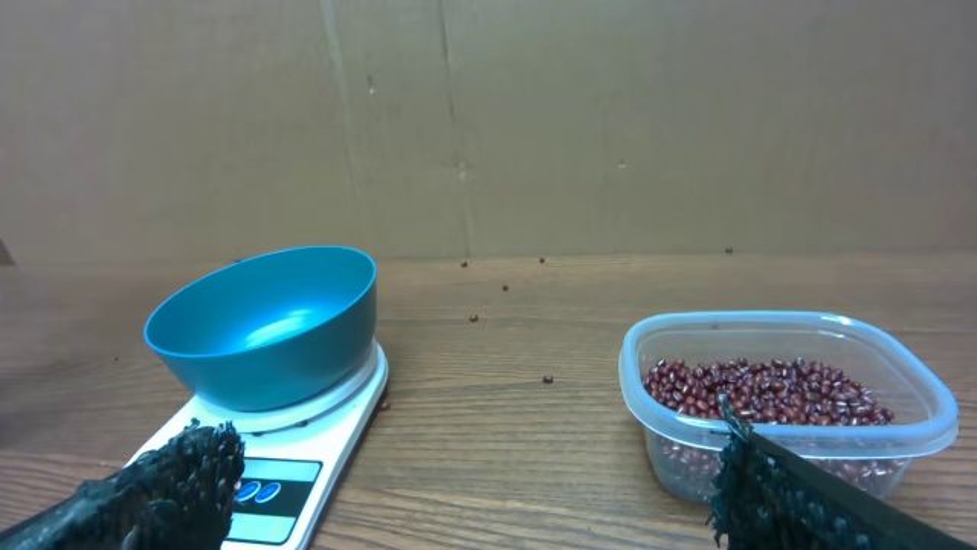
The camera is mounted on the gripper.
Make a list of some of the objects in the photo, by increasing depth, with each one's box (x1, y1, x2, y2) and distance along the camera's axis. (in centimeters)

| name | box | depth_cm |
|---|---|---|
| clear plastic container | [618, 312, 959, 501] | 26.3 |
| white digital kitchen scale | [130, 341, 389, 550] | 32.9 |
| blue plastic bowl | [143, 246, 377, 411] | 43.9 |

